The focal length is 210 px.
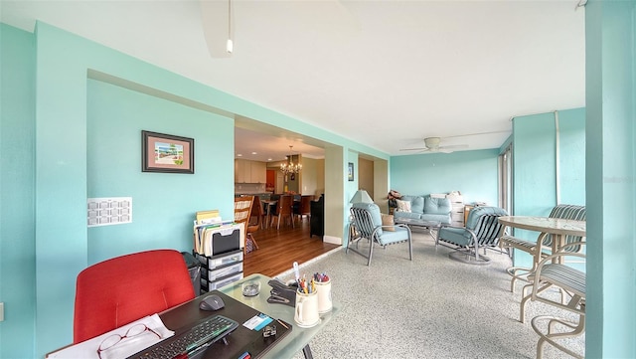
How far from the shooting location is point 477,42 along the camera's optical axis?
1455mm

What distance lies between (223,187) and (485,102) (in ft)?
10.9

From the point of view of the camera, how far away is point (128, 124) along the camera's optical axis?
5.77 feet

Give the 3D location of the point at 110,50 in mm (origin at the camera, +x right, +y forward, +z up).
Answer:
(-1496, 1509, 933)

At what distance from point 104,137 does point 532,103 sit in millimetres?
4450

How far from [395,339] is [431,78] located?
7.50 feet

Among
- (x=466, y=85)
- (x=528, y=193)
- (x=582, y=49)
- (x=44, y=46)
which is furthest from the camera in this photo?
(x=528, y=193)

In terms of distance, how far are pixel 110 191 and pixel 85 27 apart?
44.4 inches

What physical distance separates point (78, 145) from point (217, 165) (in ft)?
3.61

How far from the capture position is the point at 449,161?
6.14m

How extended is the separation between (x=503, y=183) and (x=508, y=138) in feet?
5.76

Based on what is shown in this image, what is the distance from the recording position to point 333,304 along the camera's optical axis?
3.30ft

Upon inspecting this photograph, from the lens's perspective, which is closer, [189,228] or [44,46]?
[44,46]

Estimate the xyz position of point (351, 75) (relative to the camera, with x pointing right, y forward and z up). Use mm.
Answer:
(301, 1889, 943)

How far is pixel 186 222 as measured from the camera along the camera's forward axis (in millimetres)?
2119

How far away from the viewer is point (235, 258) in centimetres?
213

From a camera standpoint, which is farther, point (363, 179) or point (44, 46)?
point (363, 179)

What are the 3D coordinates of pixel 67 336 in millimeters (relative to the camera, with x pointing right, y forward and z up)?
(-1615, 1345, -1010)

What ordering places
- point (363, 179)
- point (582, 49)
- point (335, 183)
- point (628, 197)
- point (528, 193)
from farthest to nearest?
point (363, 179)
point (335, 183)
point (528, 193)
point (582, 49)
point (628, 197)

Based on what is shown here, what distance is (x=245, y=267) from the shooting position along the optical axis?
304 cm

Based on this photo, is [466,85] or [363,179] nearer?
[466,85]

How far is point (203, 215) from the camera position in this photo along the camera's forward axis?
216 cm

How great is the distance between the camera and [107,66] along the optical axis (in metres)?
1.50
